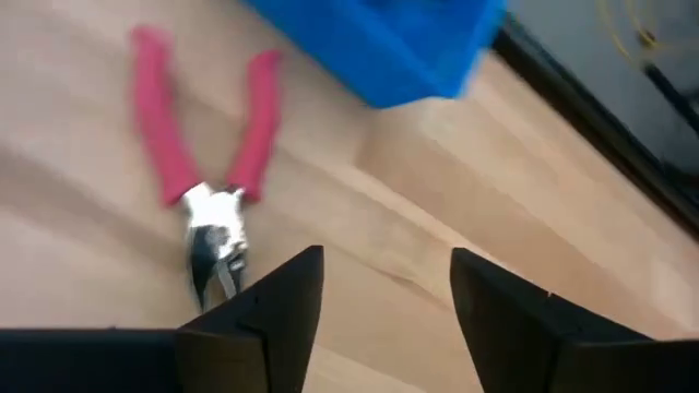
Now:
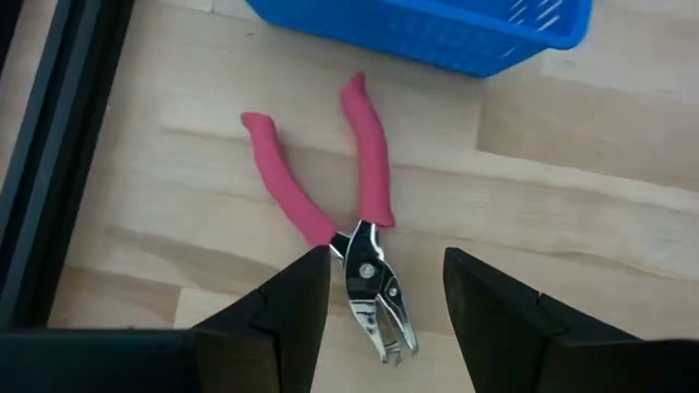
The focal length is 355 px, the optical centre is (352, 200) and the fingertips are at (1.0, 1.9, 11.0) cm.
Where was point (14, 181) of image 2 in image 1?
out of view
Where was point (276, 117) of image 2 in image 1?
[176, 48]
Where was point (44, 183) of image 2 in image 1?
out of view
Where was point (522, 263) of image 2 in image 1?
[364, 277]
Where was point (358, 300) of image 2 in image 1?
[197, 265]
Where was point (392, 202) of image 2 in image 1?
[265, 179]
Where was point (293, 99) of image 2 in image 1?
[200, 41]
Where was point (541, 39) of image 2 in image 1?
[431, 82]
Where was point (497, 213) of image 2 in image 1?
[352, 224]
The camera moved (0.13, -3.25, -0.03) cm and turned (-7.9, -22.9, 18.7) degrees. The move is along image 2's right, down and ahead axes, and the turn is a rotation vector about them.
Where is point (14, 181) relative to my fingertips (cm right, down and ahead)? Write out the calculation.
In image 1: out of view, so can't triangulate
Depth: about 16.1 cm
Right of the camera: about -15.6 cm
Down from the camera: about -0.8 cm
Offset = (right, down, depth) - fingertips = (-15.6, -0.8, 16.1) - (1.0, 1.9, 11.0) = (-16.6, -2.7, 5.1) cm
Between the fingers? no
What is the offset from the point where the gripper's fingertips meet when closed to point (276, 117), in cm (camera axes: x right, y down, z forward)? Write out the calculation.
In image 1: (176, 48)
Lens distortion: small
With the camera's turn undone = (176, 48) rotated by (7.9, 22.9, -18.7) degrees = (281, 51)
Parallax in y = 51 - 117 = -66 px
Pixels from centre = 51 - 200 = -149 px
Depth = (focal length * move down - pixels from centre * move ahead) / parallax = (355 * (-3.25) - (-149) * (-0.03)) / (-66) = (-1153.75 - 4.47) / (-66) = -1158.22 / (-66) = 17.5 cm
Right of the camera = (x - centre x) * depth / focal length = (276 - 352) * 17.5 / 355 = -3.7 cm
Down from the camera = (y - centre y) * depth / focal length = (117 - 200) * 17.5 / 355 = -4.1 cm
Offset = (right, down, depth) - fingertips = (-3.7, -4.1, 17.5) - (1.0, 1.9, 11.0) = (-4.7, -6.0, 6.5) cm
Between the fingers? no
